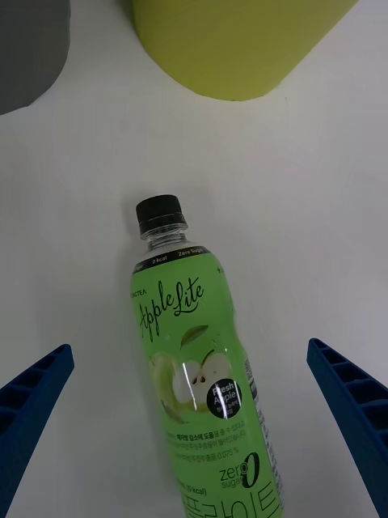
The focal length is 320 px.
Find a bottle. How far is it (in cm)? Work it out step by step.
Pixel: (199, 357)
Edges: (150, 375), (244, 349)
Size in pixels = √((244 - 150)² + (375 - 349)²) = 98 px
Real size ≈ 5.8 cm
Distance from the camera = focal length × real size / size in pixels = 320 × 5.8 / 98 = 18.9 cm
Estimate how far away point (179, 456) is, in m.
0.182
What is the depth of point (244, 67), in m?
0.237
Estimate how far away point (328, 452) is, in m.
0.249
